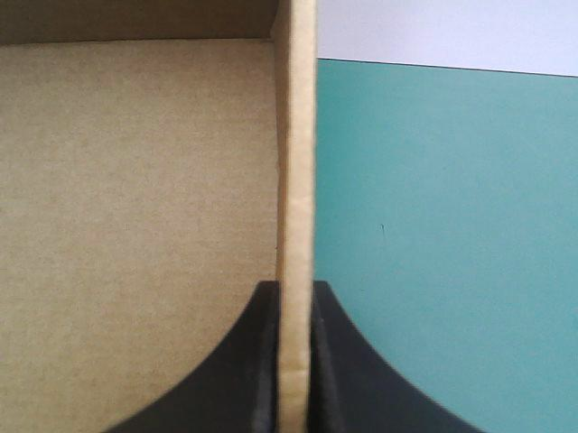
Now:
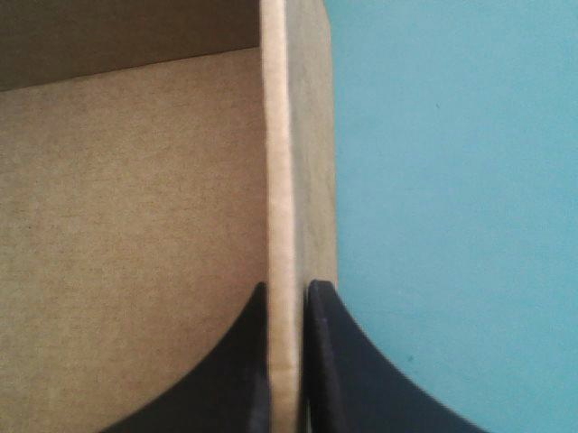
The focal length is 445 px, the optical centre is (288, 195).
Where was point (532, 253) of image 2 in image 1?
[447, 339]
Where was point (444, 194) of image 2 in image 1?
[378, 293]
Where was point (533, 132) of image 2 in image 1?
[445, 243]
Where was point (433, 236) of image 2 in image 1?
[369, 327]
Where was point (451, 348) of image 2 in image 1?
hidden
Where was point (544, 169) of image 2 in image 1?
[455, 271]
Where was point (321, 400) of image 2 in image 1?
on the gripper
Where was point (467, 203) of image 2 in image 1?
[396, 300]
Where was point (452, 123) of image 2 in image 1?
[383, 238]
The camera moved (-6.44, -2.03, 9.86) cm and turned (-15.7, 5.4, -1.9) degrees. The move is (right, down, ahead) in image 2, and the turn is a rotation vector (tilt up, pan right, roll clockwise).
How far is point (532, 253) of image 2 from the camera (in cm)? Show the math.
In image 1: (447, 339)
Lens distortion: small
With the camera's turn undone = (447, 339) rotated by (15.7, -5.4, 1.9) degrees = (392, 214)
Disparity in x = 392 - 532 = -140 px
Pixels from centre = 392 - 288 = 104 px
Depth = (focal length · move right - pixels from centre · move ahead) / disparity = (445 · (-6.44) - 104 · 9.86) / (-140) = (-2865.8 - 1025.44) / (-140) = -3891.24 / (-140) = 27.8 cm
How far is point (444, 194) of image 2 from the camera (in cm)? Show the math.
In image 1: (378, 293)
Lens distortion: small
With the camera's turn undone = (378, 293) rotated by (15.7, -5.4, 1.9) degrees = (332, 171)
Disparity in x = 332 - 444 = -112 px
Pixels from centre = 332 - 288 = 44 px
Depth = (focal length · move right - pixels from centre · move ahead) / disparity = (445 · (-6.44) - 44 · 9.86) / (-112) = (-2865.8 - 433.84) / (-112) = -3299.64 / (-112) = 29.5 cm
